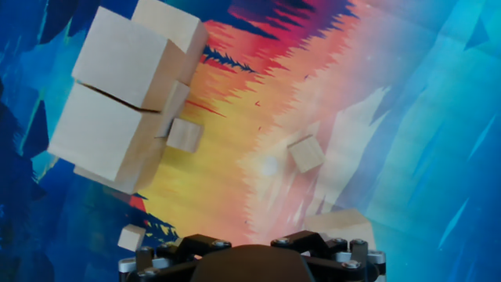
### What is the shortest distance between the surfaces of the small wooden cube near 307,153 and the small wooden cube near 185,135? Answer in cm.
9.3

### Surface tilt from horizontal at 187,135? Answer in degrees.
4

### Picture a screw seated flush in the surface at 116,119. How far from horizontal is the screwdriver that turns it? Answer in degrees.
89

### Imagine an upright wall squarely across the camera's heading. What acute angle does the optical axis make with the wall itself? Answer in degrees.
4

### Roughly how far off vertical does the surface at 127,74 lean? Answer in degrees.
89

